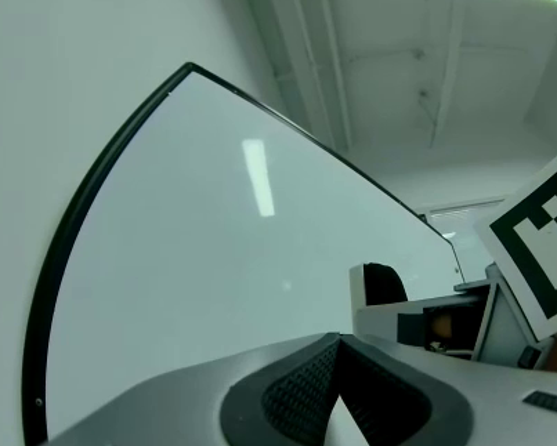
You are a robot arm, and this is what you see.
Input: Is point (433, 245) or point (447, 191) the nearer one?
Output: point (433, 245)
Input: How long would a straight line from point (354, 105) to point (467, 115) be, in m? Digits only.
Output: 1.54
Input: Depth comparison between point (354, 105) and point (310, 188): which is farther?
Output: point (354, 105)
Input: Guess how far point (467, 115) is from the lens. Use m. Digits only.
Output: 1.80
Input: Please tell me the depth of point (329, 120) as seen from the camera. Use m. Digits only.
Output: 2.20
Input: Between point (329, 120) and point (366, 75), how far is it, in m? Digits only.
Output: 0.64
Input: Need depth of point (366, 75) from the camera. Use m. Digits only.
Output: 1.78
